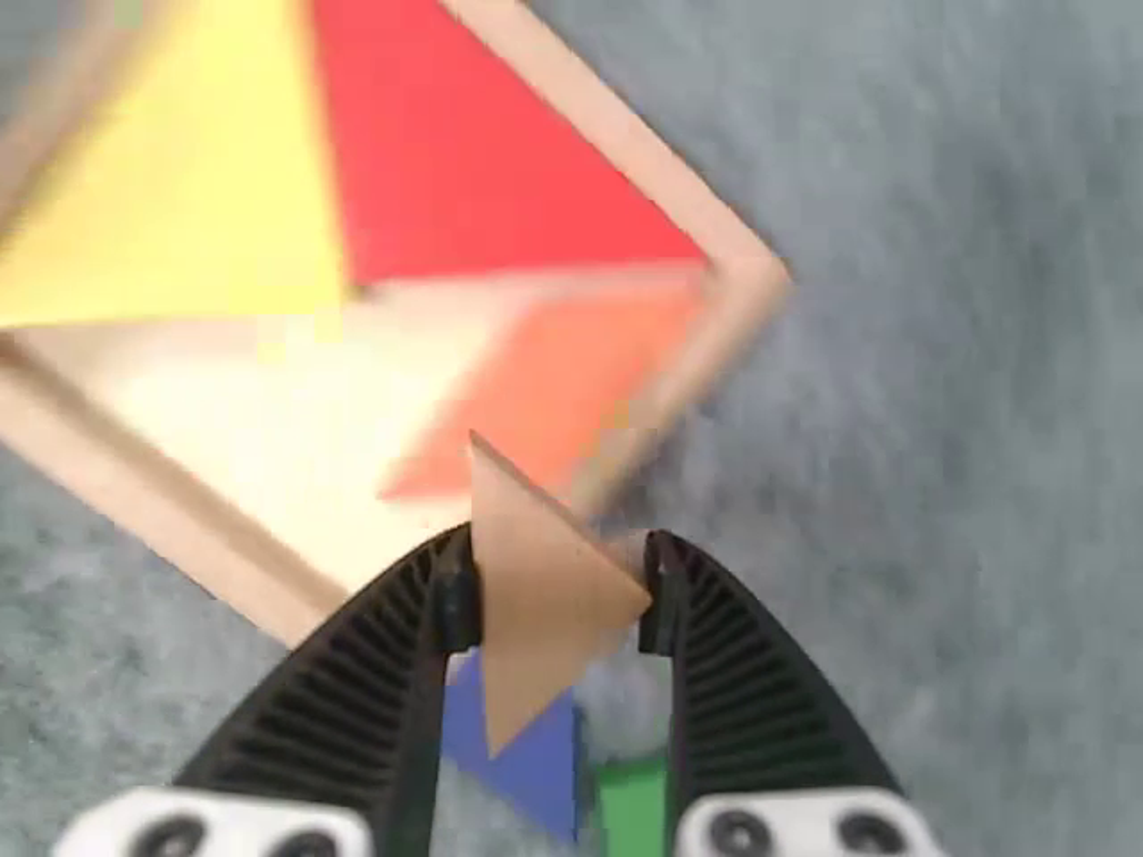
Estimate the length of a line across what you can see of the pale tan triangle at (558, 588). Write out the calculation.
Physical span ≈ 2.5 cm
Endpoints: (480, 593), (644, 583)
Span in the image = √((644 − 480)² + (593 − 583)²) = 164 px
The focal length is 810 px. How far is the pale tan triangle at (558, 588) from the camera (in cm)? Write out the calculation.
Depth = focal length × physical span / span in the image = 810 × 2.5 / 164 = 12.3 cm
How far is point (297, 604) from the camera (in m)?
0.161
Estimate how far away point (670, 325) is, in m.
0.160
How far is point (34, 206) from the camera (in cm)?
14.3
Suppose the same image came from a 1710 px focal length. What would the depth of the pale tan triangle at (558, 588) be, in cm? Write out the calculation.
Depth = focal length × physical span / span in the image = 1710 × 2.5 / 164 = 26.1 cm
